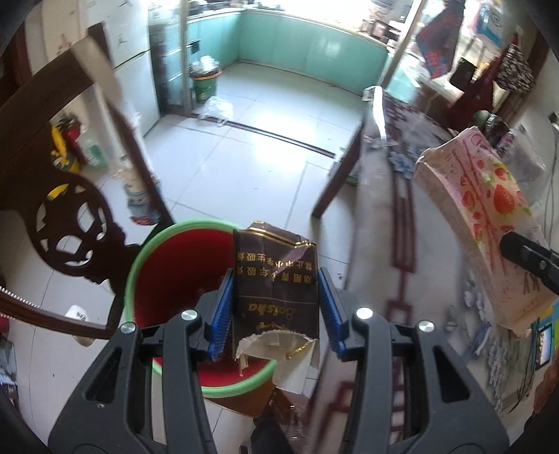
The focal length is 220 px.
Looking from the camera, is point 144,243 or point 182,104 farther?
point 182,104

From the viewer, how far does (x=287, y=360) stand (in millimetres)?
94

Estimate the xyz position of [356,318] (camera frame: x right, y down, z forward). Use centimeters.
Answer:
(3.1, 3.9, 7.4)

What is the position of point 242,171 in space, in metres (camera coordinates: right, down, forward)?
(-0.209, -0.276, 1.231)

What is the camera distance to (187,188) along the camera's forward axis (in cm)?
111.3

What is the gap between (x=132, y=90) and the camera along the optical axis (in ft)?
3.094

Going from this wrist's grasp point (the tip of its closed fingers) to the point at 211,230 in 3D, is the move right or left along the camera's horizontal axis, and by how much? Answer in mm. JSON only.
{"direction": "left", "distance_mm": 97}

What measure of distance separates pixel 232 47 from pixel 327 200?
7.293ft

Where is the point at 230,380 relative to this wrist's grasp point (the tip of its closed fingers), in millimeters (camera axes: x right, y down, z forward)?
(-61, 174, 86)

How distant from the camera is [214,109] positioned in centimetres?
144.3

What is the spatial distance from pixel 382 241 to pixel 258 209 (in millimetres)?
900

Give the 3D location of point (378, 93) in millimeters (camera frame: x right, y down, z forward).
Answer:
(306, -382, 519)

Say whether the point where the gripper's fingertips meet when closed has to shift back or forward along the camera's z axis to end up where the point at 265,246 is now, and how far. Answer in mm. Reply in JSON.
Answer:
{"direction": "back", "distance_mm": 18}

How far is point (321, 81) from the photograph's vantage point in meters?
2.179

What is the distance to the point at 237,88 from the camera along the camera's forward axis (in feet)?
5.753

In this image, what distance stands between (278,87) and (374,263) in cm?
214.7

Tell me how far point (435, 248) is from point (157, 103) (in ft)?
5.820

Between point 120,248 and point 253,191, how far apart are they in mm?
870

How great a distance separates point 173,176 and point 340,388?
126.3cm

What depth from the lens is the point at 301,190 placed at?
123.2 centimetres

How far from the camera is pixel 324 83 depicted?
215.8cm

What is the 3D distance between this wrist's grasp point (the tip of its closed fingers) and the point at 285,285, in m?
0.027

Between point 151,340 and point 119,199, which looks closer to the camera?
point 151,340

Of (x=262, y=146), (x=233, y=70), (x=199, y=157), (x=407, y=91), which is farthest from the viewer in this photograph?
(x=233, y=70)

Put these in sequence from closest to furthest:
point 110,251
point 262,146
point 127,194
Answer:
1. point 110,251
2. point 127,194
3. point 262,146

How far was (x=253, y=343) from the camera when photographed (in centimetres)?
9.3
